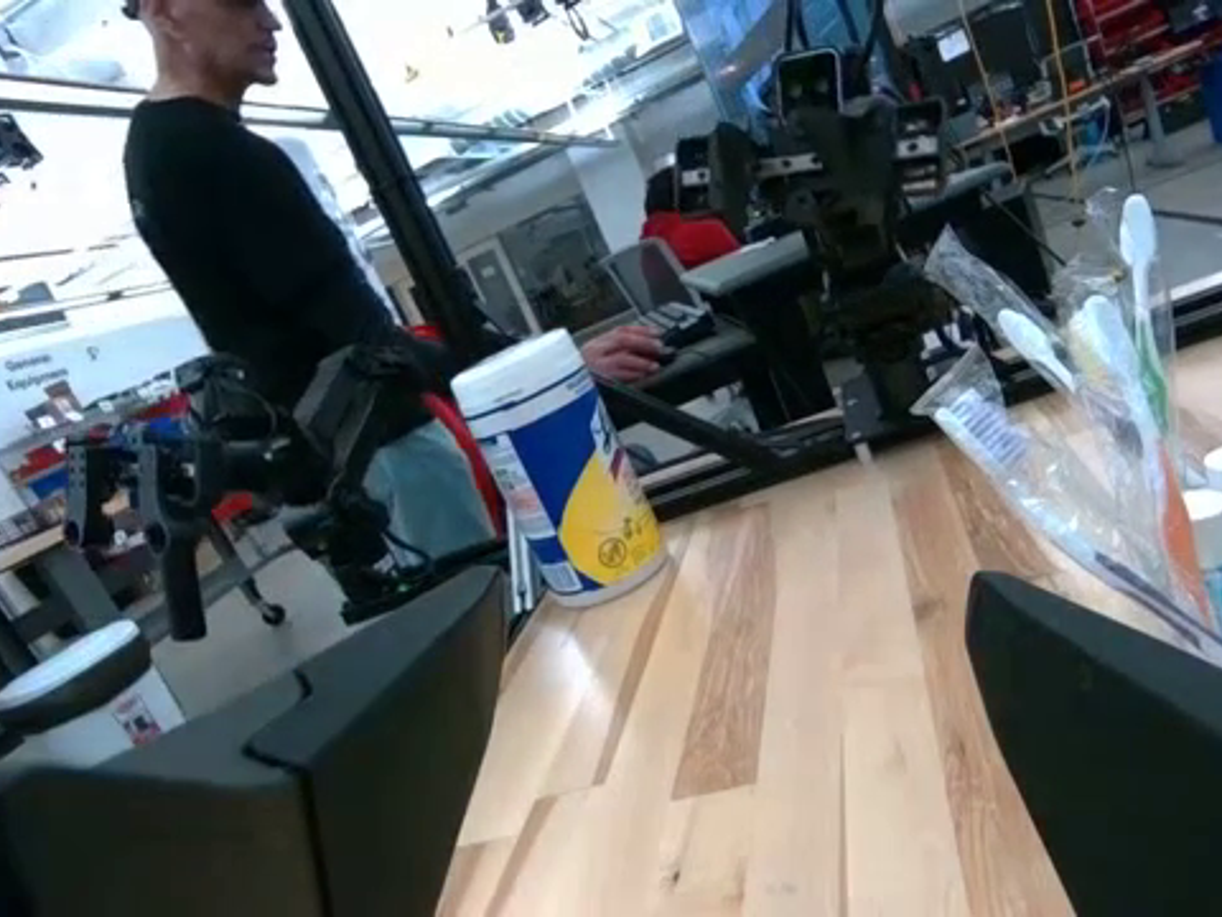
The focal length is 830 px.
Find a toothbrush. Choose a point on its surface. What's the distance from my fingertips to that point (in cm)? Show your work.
Where the fingertips would meet: pixel (740, 602), depth: about 10.9 cm
Toothbrush: pixel (1108, 357), depth: about 28.2 cm
Ahead = object depth - fingertip depth = 28.2 - 10.9 = 17.3 cm
Right of the fingertips: about 14.3 cm
Down from the fingertips: about -5.4 cm
Straight-line distance = sqrt(ahead^2 + right^2 + down^2) = sqrt(17.3^2 + 14.3^2 + (-5.4)^2) = 23.1 cm
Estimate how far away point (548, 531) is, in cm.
65.3
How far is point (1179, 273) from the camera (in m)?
3.529
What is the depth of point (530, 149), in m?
5.093
